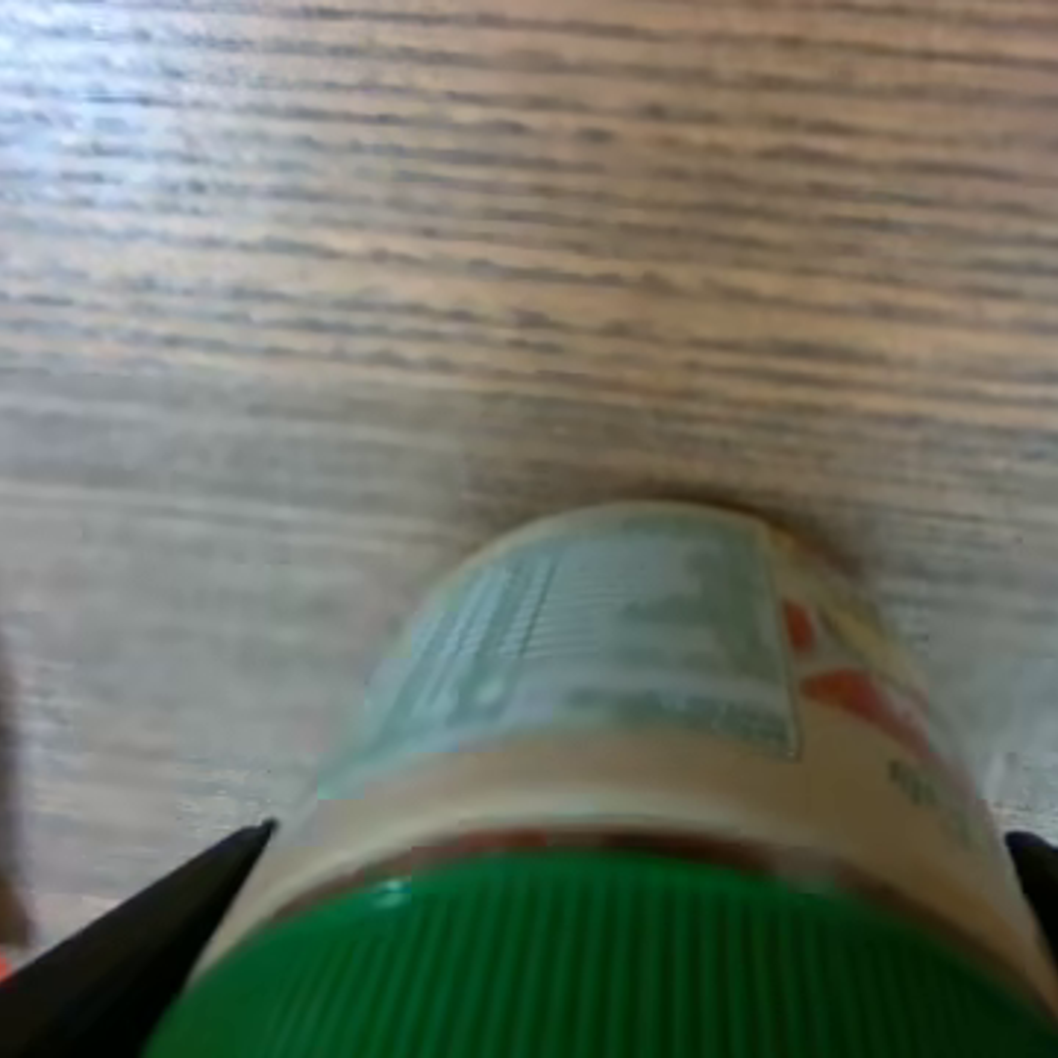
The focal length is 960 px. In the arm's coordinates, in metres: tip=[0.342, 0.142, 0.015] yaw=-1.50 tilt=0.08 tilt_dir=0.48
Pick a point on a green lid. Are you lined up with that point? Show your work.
Green lid: at (618, 965)
Where the gripper would land: (645, 722)
Gap right in the image ≈ 0.001 m
Gap up in the image ≈ 0.025 m, after correcting for the viewing angle (in raw pixels, the point is below the landing spot)
Image right, in the arm's axes = (cos(yaw), sin(yaw)) = (cos(-1.50), sin(-1.50)) = (0.071, -0.997)
Image up, in the arm's axes = (-sin(yaw), cos(yaw)) = (0.997, 0.071)
Move = gap right × image right + gap up × image up = 0.001 × (0.071, -0.997) + 0.025 × (0.997, 0.071) = (0.025, 0.001) m
New position = tip + move = (0.342, 0.142) + (0.025, 0.001) = (0.367, 0.143) m
Distance to move = √(0.025² + 0.001²) = 0.025 m
Lined up (within 0.02 m)? 0.025 ≥ 0.02, so no
